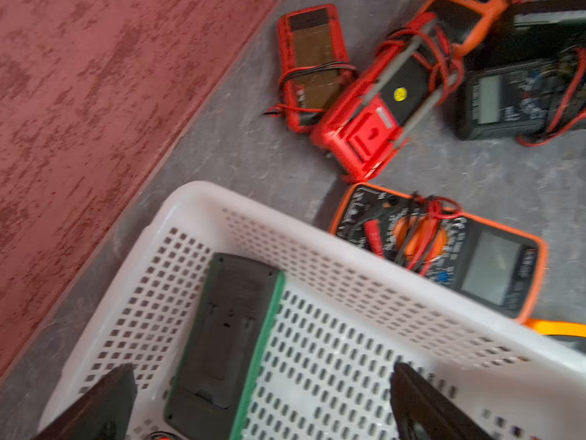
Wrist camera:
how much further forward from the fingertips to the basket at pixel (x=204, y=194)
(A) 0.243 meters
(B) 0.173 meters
(B) 0.173 meters
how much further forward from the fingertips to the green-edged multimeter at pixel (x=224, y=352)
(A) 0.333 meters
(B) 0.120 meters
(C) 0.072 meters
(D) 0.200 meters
(B) 0.120 meters
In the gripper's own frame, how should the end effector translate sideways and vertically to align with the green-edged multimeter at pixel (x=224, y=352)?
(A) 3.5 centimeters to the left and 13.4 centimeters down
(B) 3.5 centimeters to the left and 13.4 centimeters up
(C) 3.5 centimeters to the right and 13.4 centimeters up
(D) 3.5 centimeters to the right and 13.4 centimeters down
(A) 3.5 centimeters to the left and 13.4 centimeters down
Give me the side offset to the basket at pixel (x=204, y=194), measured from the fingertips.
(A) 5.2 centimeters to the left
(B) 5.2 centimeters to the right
(A) 5.2 centimeters to the left
